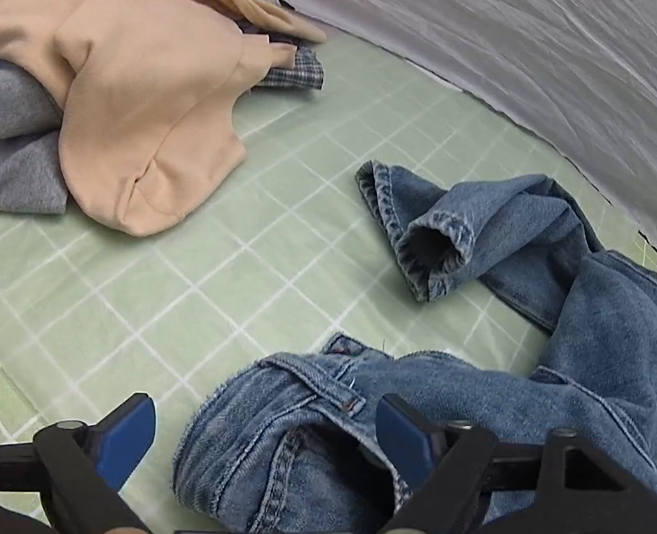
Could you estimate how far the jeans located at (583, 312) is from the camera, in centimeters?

29.4 centimeters

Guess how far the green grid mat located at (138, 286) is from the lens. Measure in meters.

0.263 meters

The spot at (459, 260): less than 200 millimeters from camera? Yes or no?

No

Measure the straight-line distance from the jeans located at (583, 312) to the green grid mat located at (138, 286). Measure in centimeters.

28.9 centimeters

